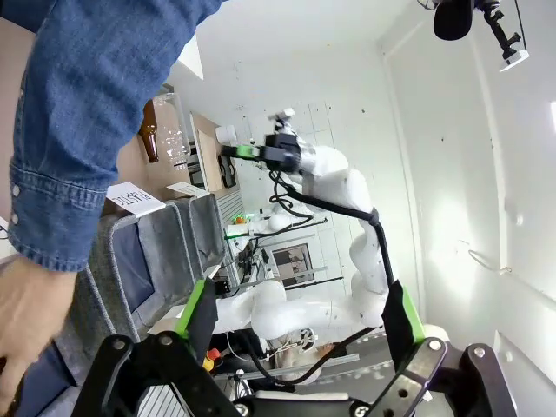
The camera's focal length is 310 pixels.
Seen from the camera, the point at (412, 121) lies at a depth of 2.7 meters.
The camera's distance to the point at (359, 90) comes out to 3.0 meters.
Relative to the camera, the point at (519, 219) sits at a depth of 1.6 meters.
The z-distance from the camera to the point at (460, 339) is 2.7 meters.
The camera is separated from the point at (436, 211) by 2.8 meters.
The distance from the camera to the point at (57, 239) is 0.2 meters.
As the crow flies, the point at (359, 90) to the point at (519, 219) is 2.1 meters.
